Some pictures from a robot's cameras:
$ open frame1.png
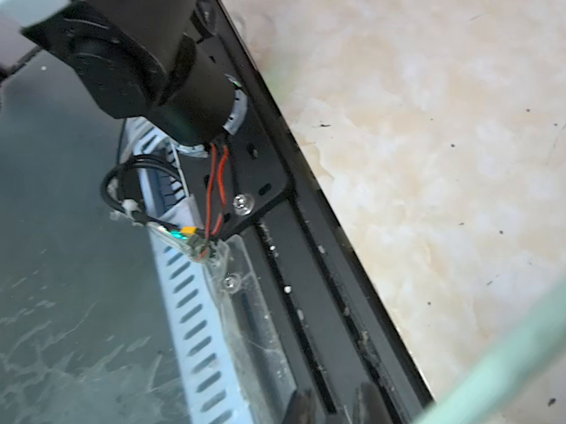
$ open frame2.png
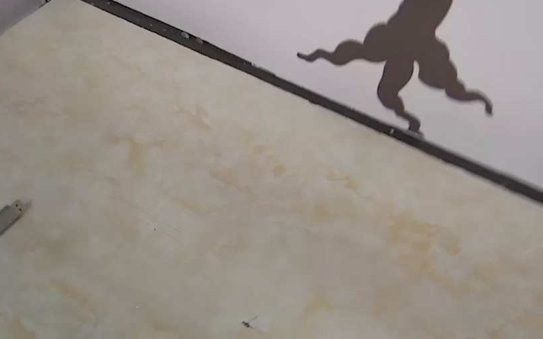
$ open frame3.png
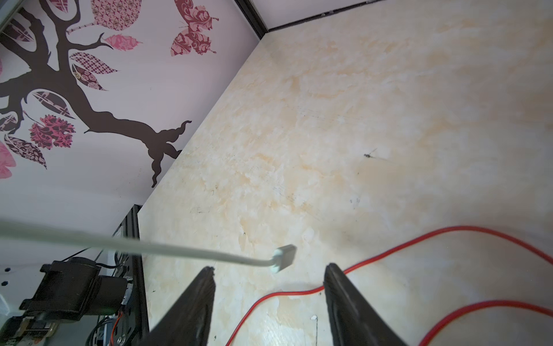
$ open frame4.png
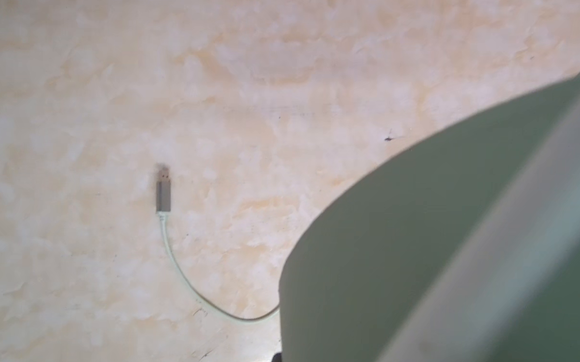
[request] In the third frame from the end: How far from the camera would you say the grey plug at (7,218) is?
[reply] 469 mm
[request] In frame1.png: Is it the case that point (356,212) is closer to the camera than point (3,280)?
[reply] yep
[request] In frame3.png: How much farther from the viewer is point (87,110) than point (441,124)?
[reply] 321 mm
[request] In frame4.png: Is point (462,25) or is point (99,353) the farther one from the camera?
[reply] point (462,25)
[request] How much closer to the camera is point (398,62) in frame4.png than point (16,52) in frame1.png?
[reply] 159 mm
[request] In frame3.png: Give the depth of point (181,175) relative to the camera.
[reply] 548 mm
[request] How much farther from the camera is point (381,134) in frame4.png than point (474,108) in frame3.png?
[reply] 216 mm
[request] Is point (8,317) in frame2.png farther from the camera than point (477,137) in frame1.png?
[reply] yep
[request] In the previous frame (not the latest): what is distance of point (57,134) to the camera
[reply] 511 mm
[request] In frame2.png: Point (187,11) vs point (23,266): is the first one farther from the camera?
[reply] yep
